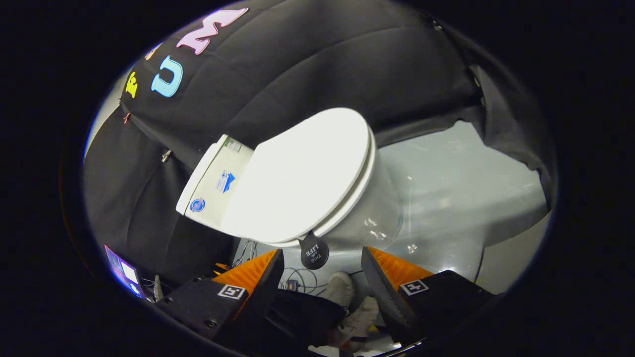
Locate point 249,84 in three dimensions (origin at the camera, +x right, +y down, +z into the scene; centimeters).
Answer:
(-31.8, -51.1, 53.3)

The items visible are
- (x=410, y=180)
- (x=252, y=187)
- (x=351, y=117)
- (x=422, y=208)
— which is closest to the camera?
(x=351, y=117)

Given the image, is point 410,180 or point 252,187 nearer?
point 252,187

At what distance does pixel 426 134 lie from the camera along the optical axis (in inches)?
24.31

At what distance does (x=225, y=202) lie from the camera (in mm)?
515

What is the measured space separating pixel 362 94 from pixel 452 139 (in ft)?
1.465

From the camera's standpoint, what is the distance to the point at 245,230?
33.2cm

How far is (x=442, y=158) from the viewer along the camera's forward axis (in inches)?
20.25

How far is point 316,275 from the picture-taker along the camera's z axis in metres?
0.642

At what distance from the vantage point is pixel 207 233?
43.12 inches

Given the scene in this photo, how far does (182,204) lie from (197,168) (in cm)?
24.6

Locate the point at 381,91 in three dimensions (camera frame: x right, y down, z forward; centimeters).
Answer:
(24.6, -44.0, 53.6)

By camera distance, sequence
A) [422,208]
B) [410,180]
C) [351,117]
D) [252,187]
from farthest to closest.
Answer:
[410,180] > [422,208] > [252,187] > [351,117]

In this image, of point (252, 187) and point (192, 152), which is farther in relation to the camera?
point (192, 152)

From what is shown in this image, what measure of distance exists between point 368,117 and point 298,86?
1.156ft

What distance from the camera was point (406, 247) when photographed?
0.472m

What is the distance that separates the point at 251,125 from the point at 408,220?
34.88 inches

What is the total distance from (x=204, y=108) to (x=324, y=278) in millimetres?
1178

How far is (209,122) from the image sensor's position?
729mm

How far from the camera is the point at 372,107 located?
61.5 cm

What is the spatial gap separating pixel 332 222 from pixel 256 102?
719mm

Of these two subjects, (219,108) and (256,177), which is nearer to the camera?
(256,177)

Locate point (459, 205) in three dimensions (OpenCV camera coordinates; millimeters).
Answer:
(466, 78, 402)
